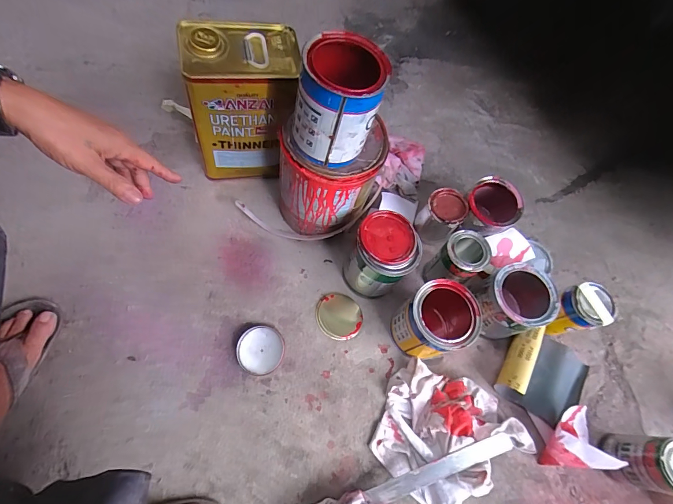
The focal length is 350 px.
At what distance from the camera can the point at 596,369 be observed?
2.082ft

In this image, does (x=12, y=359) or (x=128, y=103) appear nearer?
(x=12, y=359)

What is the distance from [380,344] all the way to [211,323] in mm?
289

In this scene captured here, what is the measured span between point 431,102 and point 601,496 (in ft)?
2.656

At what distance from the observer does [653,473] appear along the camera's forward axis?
19.13 inches

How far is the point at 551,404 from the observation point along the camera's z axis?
584 millimetres

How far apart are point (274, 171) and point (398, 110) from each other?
0.337m

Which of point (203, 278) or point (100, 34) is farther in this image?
point (100, 34)

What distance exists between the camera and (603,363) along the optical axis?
64.2cm

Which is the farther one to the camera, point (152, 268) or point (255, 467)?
point (152, 268)

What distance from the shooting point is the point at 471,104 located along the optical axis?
2.780ft

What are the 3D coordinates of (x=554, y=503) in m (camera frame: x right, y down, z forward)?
(0.341, 0.392, 0.549)

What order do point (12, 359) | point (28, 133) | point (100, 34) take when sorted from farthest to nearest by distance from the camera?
point (100, 34) > point (12, 359) > point (28, 133)

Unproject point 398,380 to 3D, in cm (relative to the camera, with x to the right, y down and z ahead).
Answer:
(10.2, 21.1, 57.8)

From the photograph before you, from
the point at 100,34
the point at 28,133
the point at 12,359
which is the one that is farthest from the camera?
the point at 100,34

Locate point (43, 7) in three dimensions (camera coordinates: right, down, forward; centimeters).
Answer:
(-59.7, -49.7, 71.6)

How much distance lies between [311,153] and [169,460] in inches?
19.38

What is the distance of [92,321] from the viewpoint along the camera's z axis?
573 mm

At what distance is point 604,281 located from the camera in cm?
70.0

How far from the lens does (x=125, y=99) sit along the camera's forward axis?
27.12 inches

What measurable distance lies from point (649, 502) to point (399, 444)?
41.6 centimetres

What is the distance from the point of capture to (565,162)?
0.801 meters

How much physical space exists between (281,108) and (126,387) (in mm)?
487
